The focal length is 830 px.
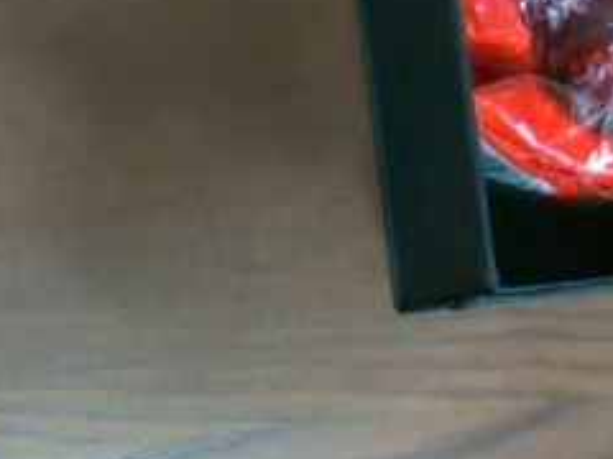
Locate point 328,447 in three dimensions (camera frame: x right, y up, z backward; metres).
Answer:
(0.007, -0.078, -0.296)

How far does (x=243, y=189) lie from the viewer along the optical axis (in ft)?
0.997

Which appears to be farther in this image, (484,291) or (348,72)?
(348,72)

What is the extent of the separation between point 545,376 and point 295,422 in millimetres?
93

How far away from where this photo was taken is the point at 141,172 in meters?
0.298

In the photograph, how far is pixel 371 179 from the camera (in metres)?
0.312

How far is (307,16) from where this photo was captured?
31.7cm

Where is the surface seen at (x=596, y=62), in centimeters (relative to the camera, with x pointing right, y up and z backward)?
(8.3, 4.8, -26.5)

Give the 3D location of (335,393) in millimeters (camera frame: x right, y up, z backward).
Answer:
(10, -59, -299)

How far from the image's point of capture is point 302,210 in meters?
0.307

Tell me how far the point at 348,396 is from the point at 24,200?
0.136m

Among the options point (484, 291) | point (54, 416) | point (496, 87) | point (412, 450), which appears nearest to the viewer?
point (484, 291)

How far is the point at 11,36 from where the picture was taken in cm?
29.7

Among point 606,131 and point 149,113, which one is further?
point 149,113

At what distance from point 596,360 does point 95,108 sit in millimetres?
204

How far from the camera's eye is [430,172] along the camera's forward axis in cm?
25.3

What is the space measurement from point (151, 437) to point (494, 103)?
15.6cm

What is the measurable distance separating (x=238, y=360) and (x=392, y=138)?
3.64 inches

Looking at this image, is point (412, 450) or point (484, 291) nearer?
point (484, 291)

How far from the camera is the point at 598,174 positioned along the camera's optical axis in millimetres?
270

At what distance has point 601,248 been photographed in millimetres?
319

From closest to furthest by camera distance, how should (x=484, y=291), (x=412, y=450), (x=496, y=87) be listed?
(x=484, y=291) < (x=496, y=87) < (x=412, y=450)

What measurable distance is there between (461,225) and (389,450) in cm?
10.5
